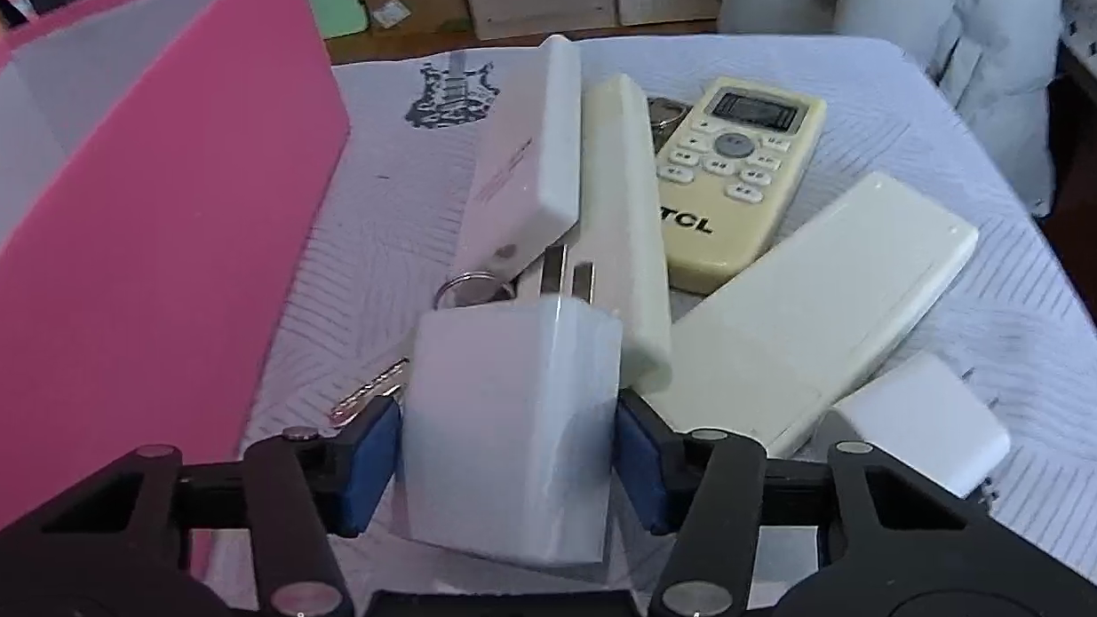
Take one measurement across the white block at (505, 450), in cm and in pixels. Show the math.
Physical size ≈ 5.1 cm
Edge pixels: (497, 561), (518, 299)
Size in pixels = √((518 - 497)² + (561 - 299)²) = 263 px
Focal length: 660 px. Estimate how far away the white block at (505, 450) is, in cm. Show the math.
Depth = focal length × physical size / size in pixels = 660 × 5.1 / 263 = 12.8 cm
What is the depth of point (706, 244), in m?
0.21
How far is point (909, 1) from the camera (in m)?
0.53
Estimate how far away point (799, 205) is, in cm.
23.4
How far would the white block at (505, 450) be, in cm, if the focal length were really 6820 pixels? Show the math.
Depth = focal length × physical size / size in pixels = 6820 × 5.1 / 263 = 132.3 cm
